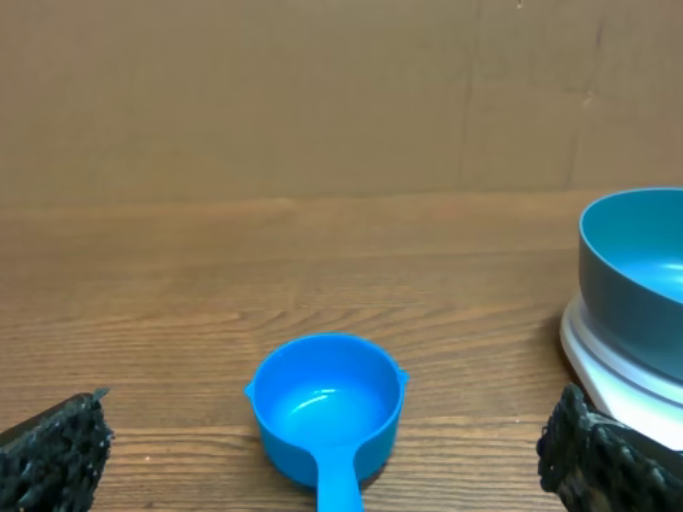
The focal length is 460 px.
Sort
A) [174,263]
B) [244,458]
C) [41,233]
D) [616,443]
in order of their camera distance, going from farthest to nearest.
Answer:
[41,233]
[174,263]
[244,458]
[616,443]

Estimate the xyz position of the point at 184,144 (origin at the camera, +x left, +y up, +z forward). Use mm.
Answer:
(197, 140, 576)

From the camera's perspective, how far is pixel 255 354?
0.35 meters

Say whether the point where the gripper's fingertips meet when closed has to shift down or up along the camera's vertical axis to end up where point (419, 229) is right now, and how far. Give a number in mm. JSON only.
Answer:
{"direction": "up", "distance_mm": 63}

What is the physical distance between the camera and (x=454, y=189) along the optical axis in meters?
0.61

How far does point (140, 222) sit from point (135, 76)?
172 millimetres

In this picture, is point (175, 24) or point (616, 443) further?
point (175, 24)

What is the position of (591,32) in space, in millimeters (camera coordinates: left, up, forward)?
(-283, 254, 525)

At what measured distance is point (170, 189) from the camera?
1.987 feet

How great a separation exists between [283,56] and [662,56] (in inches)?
17.33

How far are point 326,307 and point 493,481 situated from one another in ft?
0.63

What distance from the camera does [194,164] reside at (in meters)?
0.59

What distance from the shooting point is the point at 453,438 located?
0.28 metres

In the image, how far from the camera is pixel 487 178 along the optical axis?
60.9 cm

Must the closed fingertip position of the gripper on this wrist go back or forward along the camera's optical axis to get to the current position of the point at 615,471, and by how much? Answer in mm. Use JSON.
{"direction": "back", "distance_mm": 20}

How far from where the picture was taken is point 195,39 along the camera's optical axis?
20.34 inches

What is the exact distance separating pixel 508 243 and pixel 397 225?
123mm

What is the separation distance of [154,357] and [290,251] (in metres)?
0.18

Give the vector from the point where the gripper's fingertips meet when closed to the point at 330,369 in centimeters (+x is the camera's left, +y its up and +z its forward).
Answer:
(0.5, -4.1, 20.9)

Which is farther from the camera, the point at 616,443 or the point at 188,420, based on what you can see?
the point at 188,420

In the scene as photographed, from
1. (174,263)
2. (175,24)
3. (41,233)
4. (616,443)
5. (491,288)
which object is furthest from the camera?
(41,233)

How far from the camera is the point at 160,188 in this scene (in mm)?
604

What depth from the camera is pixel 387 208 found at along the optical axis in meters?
0.58

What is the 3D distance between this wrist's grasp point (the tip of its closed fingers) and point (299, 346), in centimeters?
20.1

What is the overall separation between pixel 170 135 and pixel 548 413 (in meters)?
0.51

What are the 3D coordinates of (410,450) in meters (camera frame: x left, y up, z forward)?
(-0.041, -0.117, 0.278)

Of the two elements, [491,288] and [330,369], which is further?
[491,288]
